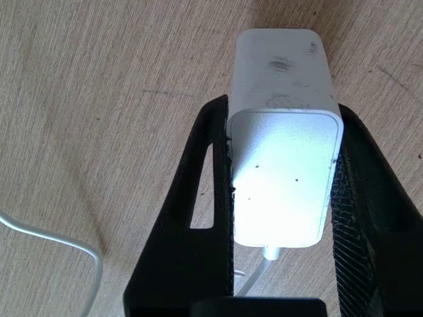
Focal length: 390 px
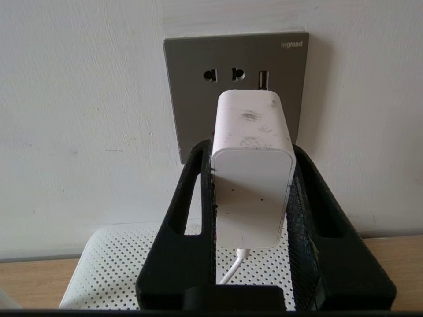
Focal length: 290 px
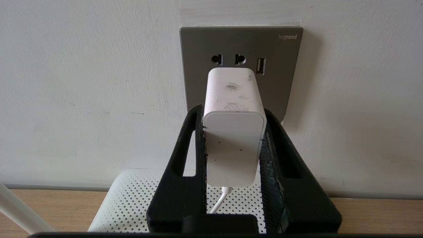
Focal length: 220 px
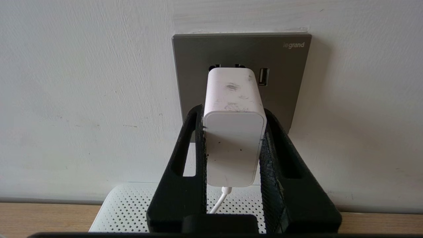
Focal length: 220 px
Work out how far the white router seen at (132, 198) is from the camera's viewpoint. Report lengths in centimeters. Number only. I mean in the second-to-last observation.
21.1

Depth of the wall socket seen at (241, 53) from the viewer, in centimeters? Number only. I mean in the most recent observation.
12.9

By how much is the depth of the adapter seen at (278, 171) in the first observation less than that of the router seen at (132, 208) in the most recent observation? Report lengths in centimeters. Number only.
9.3

